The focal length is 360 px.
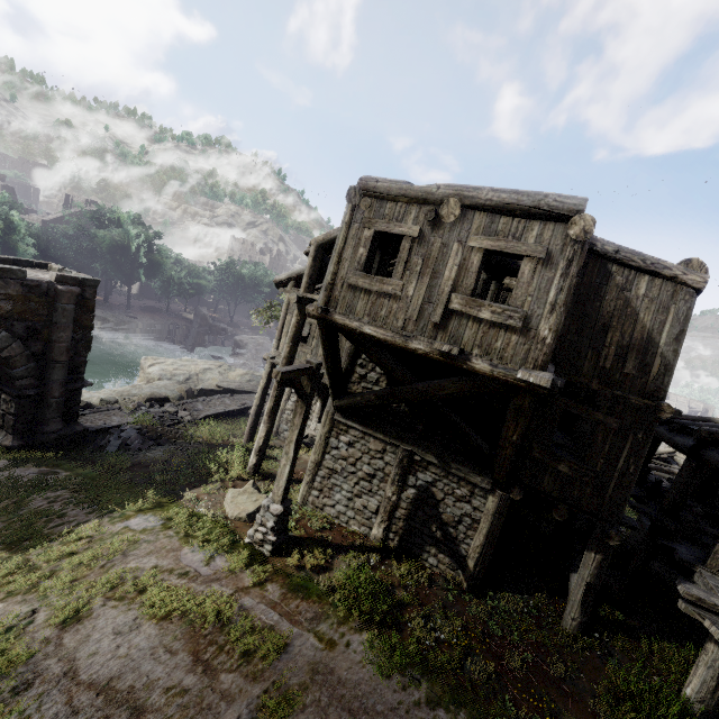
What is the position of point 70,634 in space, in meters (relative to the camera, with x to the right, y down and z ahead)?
(-4.53, 4.30, 5.63)

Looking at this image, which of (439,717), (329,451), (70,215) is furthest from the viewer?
(70,215)

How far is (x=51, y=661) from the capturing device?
5191 millimetres

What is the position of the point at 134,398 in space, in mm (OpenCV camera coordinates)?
(-12629, 2173, 20156)

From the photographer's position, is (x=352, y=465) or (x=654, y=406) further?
(x=352, y=465)

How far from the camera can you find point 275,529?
8492mm

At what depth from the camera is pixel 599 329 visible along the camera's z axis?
25.5ft

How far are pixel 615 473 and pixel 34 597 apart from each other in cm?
1125

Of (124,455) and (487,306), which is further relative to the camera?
(124,455)

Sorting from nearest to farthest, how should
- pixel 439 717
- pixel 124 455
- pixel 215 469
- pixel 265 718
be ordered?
1. pixel 265 718
2. pixel 439 717
3. pixel 215 469
4. pixel 124 455

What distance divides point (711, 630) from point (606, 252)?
6982 millimetres

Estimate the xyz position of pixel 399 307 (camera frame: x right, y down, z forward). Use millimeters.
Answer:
(815, -1067, 7344)

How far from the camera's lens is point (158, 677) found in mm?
5289

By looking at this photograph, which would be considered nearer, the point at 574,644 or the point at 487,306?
the point at 487,306

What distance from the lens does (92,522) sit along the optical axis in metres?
8.08

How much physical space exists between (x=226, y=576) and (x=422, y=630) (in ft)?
13.5

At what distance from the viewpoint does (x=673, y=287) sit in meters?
7.25

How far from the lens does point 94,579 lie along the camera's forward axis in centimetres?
668

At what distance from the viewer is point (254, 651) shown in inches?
235

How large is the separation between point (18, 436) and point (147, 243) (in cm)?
3849

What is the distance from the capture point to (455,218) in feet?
22.6

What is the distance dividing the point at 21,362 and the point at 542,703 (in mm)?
15430

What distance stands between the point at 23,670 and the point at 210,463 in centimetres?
743
